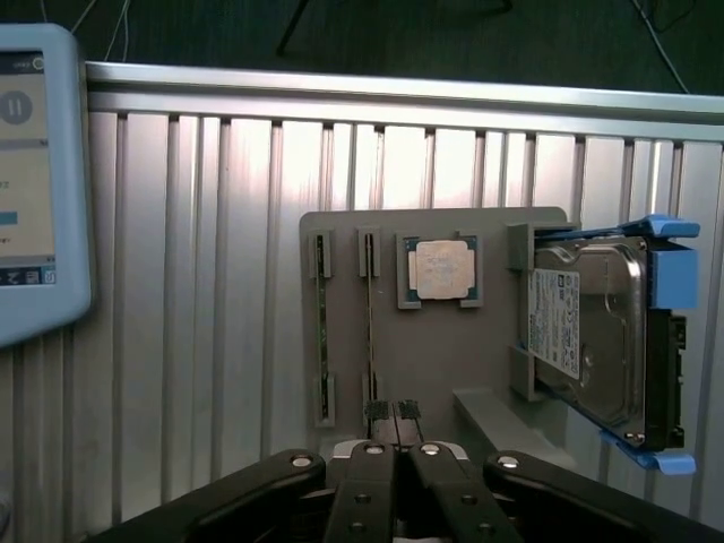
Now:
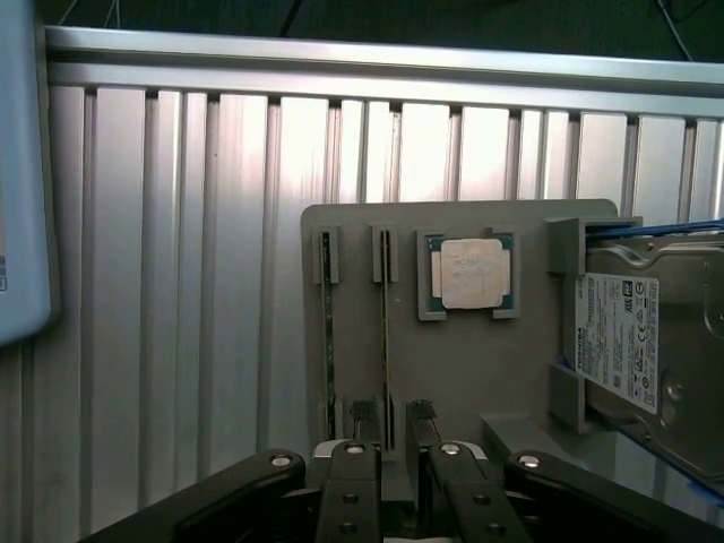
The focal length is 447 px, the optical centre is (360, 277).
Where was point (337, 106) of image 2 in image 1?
[330, 128]
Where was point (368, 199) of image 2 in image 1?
[356, 205]
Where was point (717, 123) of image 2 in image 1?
[652, 143]
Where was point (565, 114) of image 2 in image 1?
[522, 135]
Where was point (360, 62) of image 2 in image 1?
[349, 91]
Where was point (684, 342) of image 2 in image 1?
[595, 321]
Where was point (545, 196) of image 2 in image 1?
[506, 203]
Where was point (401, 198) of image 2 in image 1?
[384, 204]
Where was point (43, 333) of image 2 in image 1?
[81, 319]
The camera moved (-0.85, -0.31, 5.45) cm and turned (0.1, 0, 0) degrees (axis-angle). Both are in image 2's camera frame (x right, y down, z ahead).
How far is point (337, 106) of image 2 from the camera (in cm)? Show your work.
Match in image 1: (330, 128)
Lens distortion: small
With the camera's turn undone = (330, 128) rotated by (-0.1, 0, 0) degrees = (330, 129)
Disparity in y = 129 - 106 = 23 px
Pixels from centre = 129 - 277 = -148 px
Depth = (focal length · move down - pixels from centre · move ahead) / disparity = (447 · (-0.31) - (-148) · 5.45) / 23 = (-138.57 - (-806.6)) / 23 = 668.03 / 23 = 29.0 cm
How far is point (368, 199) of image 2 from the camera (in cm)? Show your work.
Match in image 1: (356, 205)
Lens distortion: small
With the camera's turn undone = (356, 205) rotated by (-0.1, 0, 0) degrees = (356, 206)
Disparity in x = 356 - 368 = -12 px
Pixels from centre = 356 - 360 = -4 px
Depth = (focal length · move right - pixels from centre · move ahead) / disparity = (447 · (-0.85) - (-4) · 5.45) / (-12) = (-379.95 - (-21.8)) / (-12) = -358.15 / (-12) = 29.8 cm
